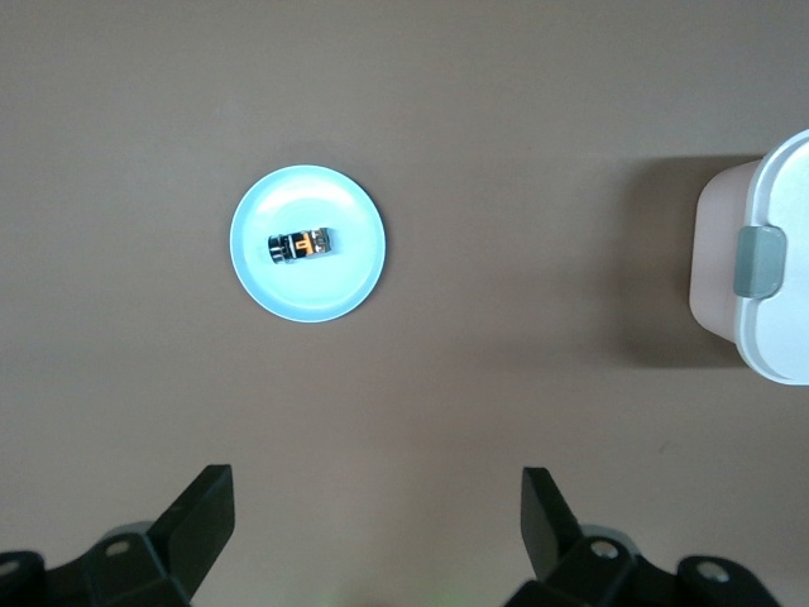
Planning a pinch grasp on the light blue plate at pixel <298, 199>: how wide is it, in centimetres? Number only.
18.4
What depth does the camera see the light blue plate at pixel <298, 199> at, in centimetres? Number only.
58.0
